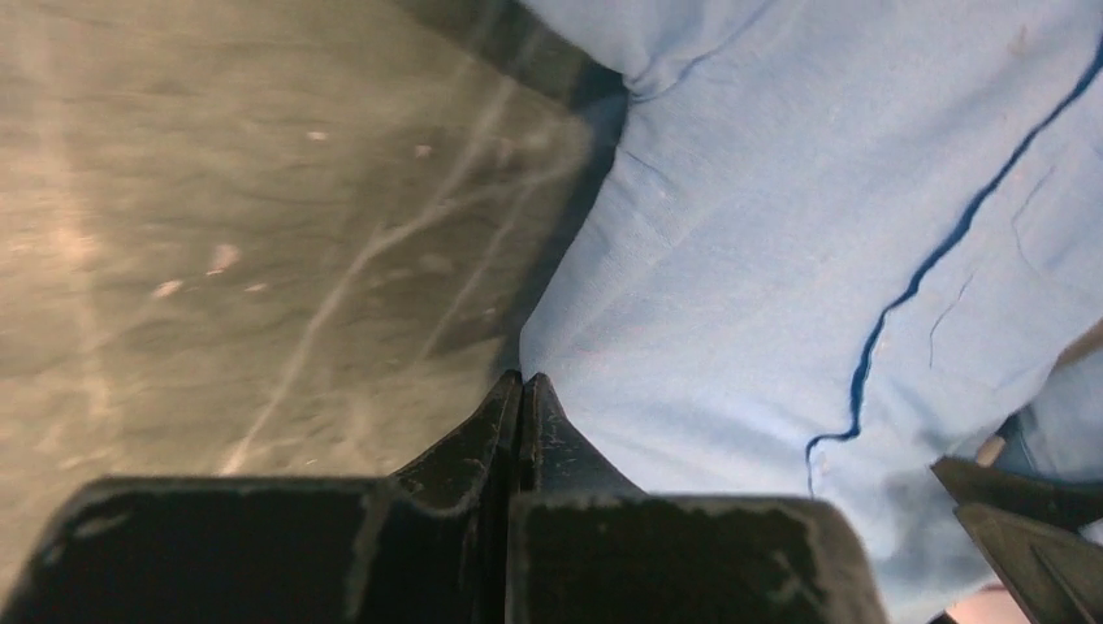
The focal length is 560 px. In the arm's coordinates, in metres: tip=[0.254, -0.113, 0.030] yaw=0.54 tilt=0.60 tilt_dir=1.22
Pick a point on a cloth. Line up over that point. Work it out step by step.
Cloth: pixel (825, 293)
Going straight down, the gripper lands at: (494, 341)
Offset right in the image ~ 0.143 m
Offset up in the image ~ -0.015 m (measured in the arm's xy plane; from this camera angle, the point appears above the landing spot)
Image right, in the arm's axes = (cos(yaw), sin(yaw)) = (cos(0.54), sin(0.54)) = (0.858, 0.514)
Image up, in the arm's axes = (-sin(yaw), cos(yaw)) = (-0.514, 0.858)
Move = offset right * image right + offset up * image up = 0.143 * (0.858, 0.514) + (-0.015) * (-0.514, 0.858) = (0.130, 0.061) m
New position = tip + move = (0.254, -0.113) + (0.130, 0.061) = (0.384, -0.052) m
Length of the move = sqrt(0.130**2 + 0.061**2) = 0.144 m
Lined up before the move (within 0.02 m)? 0.144 >= 0.02, so no
